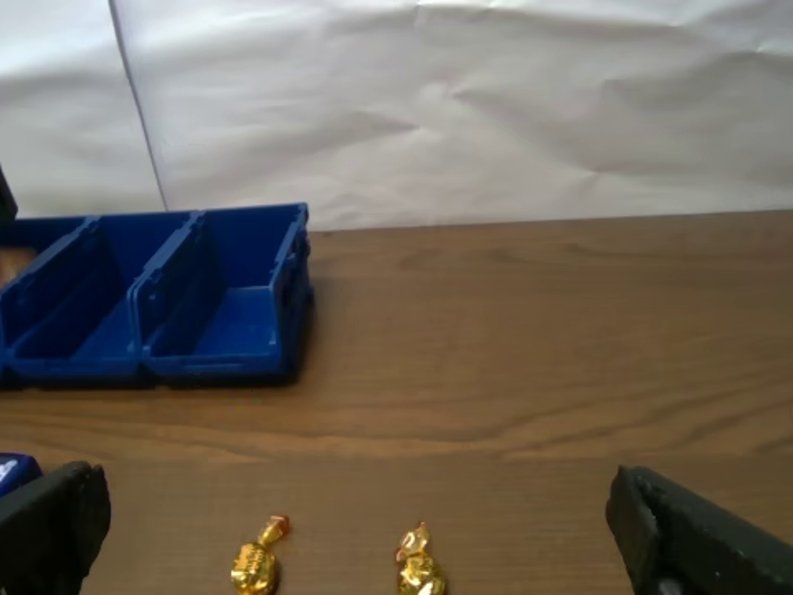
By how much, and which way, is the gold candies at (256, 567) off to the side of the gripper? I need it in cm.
5.3 centimeters to the left.

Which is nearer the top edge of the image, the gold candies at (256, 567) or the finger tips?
The finger tips.

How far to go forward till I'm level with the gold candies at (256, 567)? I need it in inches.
3.6 inches.

